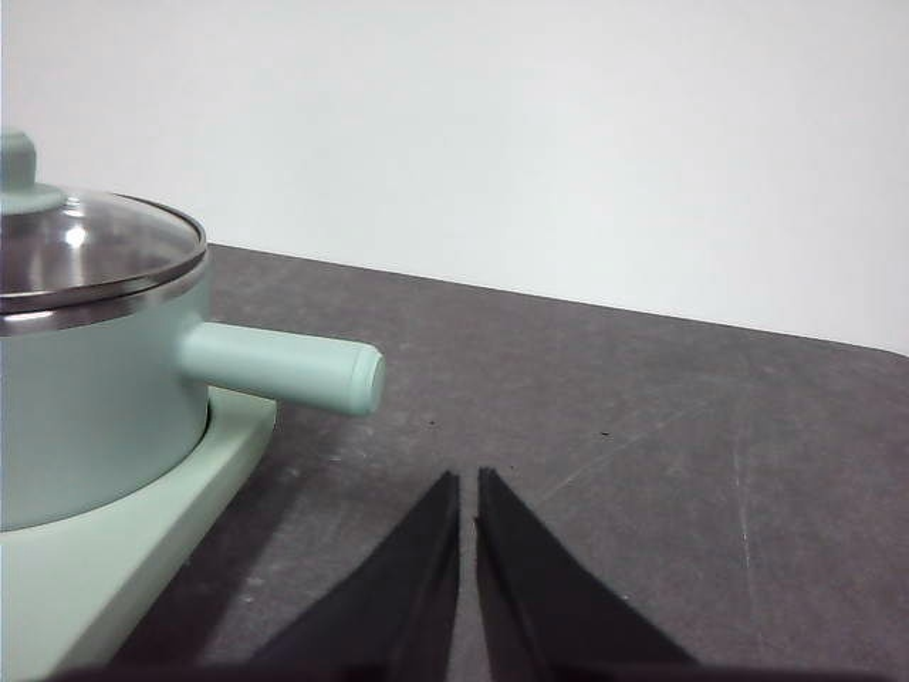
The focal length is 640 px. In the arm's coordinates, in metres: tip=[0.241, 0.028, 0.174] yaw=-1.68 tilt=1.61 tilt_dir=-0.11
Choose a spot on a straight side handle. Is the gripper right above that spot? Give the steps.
Straight side handle: pixel (286, 367)
Going straight down, the gripper lands: below the picture
Error right in the picture ≈ -0.070 m
Error up in the picture ≈ 0.137 m
Picture right, in the arm's axes = (cos(yaw), sin(yaw)) = (cos(-1.68), sin(-1.68)) = (-0.109, -0.994)
Picture up, in the arm's axes = (-sin(yaw), cos(yaw)) = (0.994, -0.109)
Move = error right * picture right + error up * picture up = -0.070 * (-0.109, -0.994) + 0.137 * (0.994, -0.109) = (0.144, 0.055) m
New position = tip + move = (0.241, 0.028) + (0.144, 0.055) = (0.385, 0.083) m
Distance to move = sqrt(0.144^2 + 0.055^2) = 0.154 m
Lined up (within 0.02 m)? 0.154 >= 0.02, so no
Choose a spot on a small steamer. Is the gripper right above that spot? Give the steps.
Small steamer: pixel (90, 397)
Going straight down, the gripper lands: below the picture
Error right in the picture ≈ -0.135 m
Error up in the picture ≈ 0.111 m
Picture right, in the arm's axes = (cos(yaw), sin(yaw)) = (cos(-1.68), sin(-1.68)) = (-0.109, -0.994)
Picture up, in the arm's axes = (-sin(yaw), cos(yaw)) = (0.994, -0.109)
Move = error right * picture right + error up * picture up = -0.135 * (-0.109, -0.994) + 0.111 * (0.994, -0.109) = (0.125, 0.122) m
New position = tip + move = (0.241, 0.028) + (0.125, 0.122) = (0.366, 0.150) m
Distance to move = sqrt(0.125^2 + 0.122^2) = 0.175 m
Lined up (within 0.02 m)? 0.175 >= 0.02, so no
